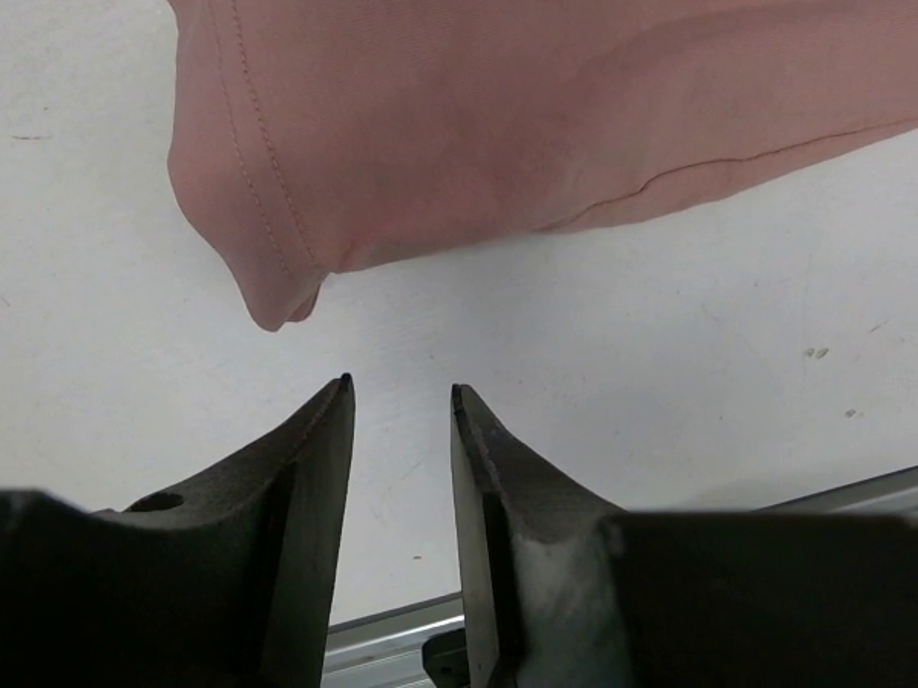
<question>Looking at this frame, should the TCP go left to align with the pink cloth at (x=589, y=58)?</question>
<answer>no</answer>
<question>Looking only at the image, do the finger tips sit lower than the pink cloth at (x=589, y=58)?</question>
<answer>Yes.</answer>
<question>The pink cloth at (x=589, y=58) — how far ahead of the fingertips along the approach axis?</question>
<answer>Looks like 77 mm.</answer>
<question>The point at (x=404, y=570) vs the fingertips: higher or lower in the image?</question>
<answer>The point at (x=404, y=570) is lower in the image.</answer>
